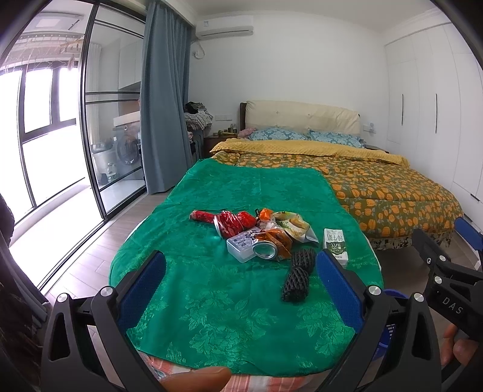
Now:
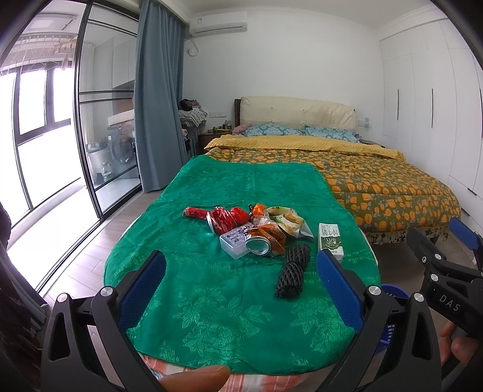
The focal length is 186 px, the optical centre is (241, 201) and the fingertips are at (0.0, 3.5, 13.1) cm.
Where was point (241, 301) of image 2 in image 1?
[247, 304]
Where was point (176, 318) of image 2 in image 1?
[183, 320]
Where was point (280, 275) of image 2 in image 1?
[286, 279]
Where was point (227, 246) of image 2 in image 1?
[234, 249]
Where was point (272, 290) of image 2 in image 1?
[278, 293]
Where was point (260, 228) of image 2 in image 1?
[268, 232]
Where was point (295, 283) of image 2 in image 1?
[301, 287]
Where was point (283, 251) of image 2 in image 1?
[289, 256]
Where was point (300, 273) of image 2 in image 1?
[306, 277]
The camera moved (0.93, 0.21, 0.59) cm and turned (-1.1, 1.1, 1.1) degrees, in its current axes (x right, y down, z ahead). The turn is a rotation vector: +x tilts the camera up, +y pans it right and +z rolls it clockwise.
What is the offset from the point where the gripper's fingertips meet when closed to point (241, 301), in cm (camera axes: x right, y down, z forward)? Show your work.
Same point in image 1: (247, 304)
Lens distortion: too large to triangulate
Depth by eye ≈ 28.6 cm
Right of the camera ≈ 0.0 cm
Down from the camera ≈ 17.1 cm
From the fingertips = (right, down, depth) − fingertips = (0.0, 17.1, 28.6) − (0.0, 3.5, 13.1) = (0.0, 13.6, 15.5) cm
Would closing now pinch that exact spot? no
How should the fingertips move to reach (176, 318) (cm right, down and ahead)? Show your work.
Same point in image 1: (183, 320)
Lens distortion: too large to triangulate
Depth by eye ≈ 24.8 cm
Right of the camera ≈ -10.7 cm
Down from the camera ≈ 19.3 cm
From the fingertips = (right, down, depth) − fingertips = (-10.7, 19.3, 24.8) − (0.0, 3.5, 13.1) = (-10.7, 15.8, 11.7) cm
Would closing now pinch that exact spot? no
